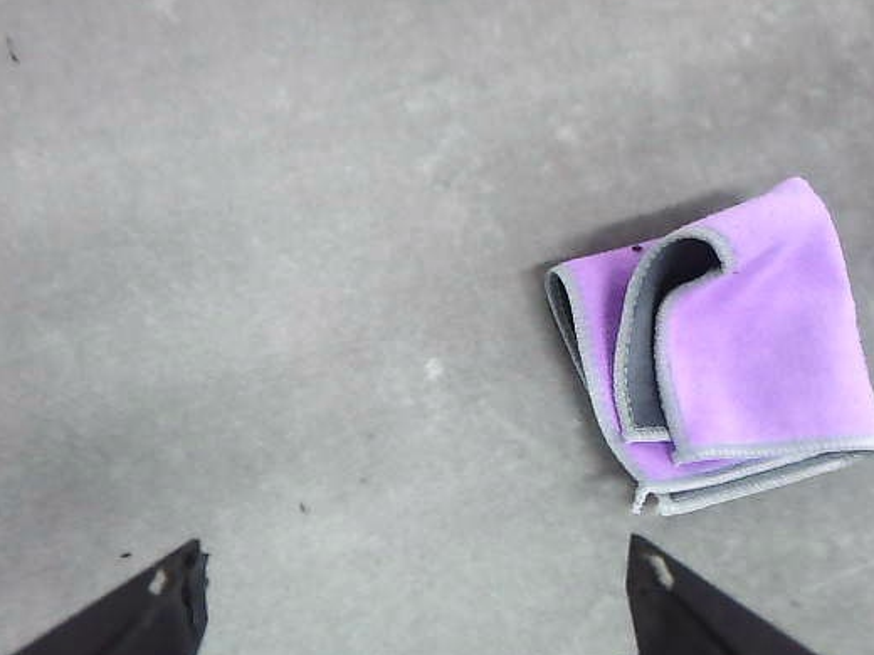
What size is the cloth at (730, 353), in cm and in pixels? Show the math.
True size: about 12.8 cm
Edges: (591, 406), (854, 308)
Size in the image = sqrt((854 - 591)^2 + (406 - 308)^2) = 281 px
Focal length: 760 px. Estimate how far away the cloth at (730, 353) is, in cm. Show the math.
Distance = focal length * true size / size in the image = 760 * 12.8 / 281 = 34.6 cm
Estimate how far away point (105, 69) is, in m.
0.378
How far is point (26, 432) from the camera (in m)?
0.327
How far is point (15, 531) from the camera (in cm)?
31.6
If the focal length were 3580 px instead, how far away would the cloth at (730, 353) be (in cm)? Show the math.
Distance = focal length * true size / size in the image = 3580 * 12.8 / 281 = 163.1 cm
